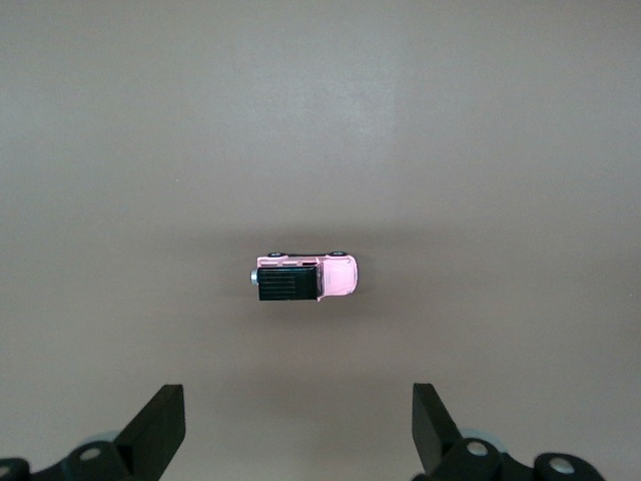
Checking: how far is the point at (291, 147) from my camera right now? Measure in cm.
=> 48.3 cm
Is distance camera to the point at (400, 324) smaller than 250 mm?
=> no
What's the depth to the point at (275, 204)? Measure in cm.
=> 49.8 cm
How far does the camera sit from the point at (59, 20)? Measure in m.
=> 0.454 m
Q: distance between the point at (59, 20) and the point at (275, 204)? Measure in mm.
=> 331 mm
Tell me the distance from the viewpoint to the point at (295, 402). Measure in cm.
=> 55.5 cm
